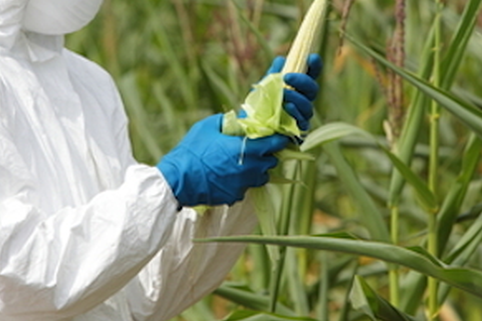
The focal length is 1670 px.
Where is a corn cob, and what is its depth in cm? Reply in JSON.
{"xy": [274, 85], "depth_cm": 216.8}
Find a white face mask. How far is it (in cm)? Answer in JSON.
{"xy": [62, 4], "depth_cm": 232.1}
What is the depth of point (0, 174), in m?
2.170
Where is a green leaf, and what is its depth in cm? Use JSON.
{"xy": [448, 275], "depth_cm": 197.2}
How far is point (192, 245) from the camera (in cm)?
239.9
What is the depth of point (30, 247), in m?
2.120
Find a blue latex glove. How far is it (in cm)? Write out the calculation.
Location: (217, 164)
Opposite edges: (161, 172), (287, 144)
Size in the image = sqrt((287 - 161)**2 + (172 - 144)**2) = 129 px
Real size ~ 17.0 cm
Distance = focal length * real size / size in the image = 1670 * 17.0 / 129 = 220.1 cm
